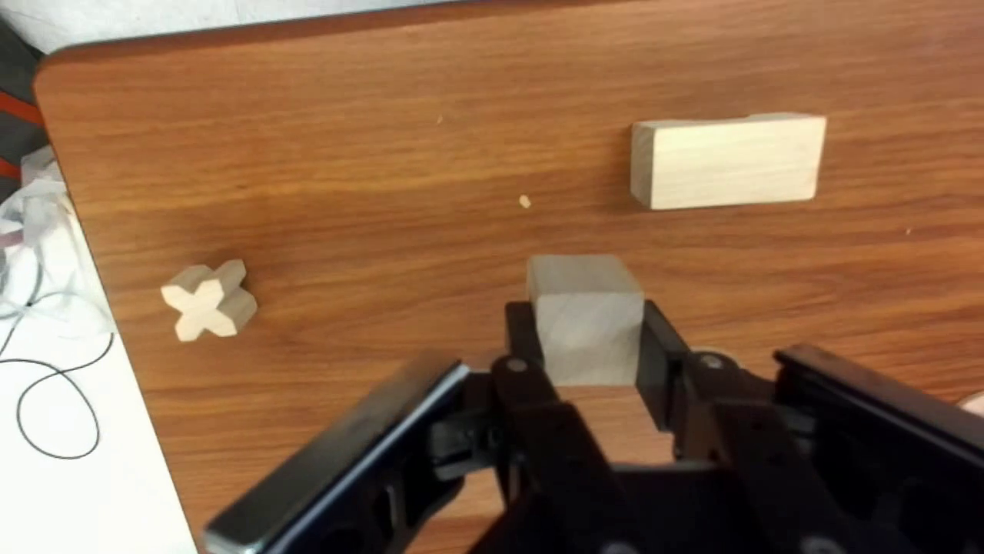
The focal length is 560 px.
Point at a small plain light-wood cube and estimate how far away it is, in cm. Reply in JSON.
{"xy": [586, 293], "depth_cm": 15.4}
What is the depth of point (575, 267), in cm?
17.6
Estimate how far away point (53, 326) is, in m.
1.005
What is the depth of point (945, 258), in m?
0.248
